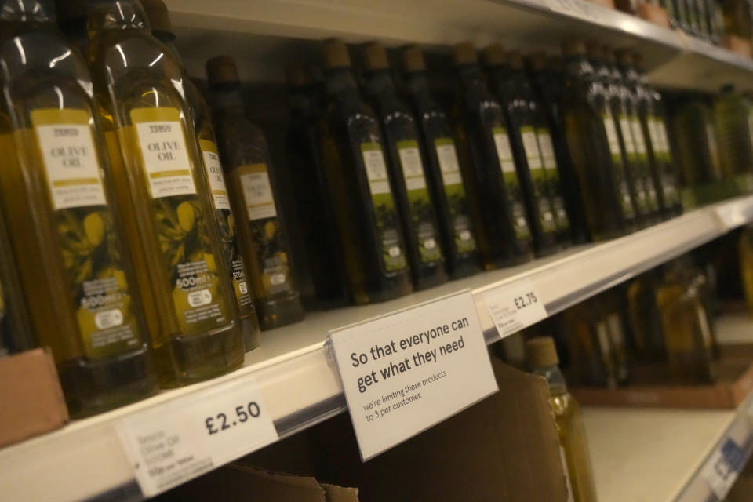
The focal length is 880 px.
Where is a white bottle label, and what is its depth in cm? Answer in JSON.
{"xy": [70, 164], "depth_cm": 53.0}
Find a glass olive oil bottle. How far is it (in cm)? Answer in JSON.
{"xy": [253, 200], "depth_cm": 81.6}
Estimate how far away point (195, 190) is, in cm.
59.5
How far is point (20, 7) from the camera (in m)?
0.55
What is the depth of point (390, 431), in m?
0.62
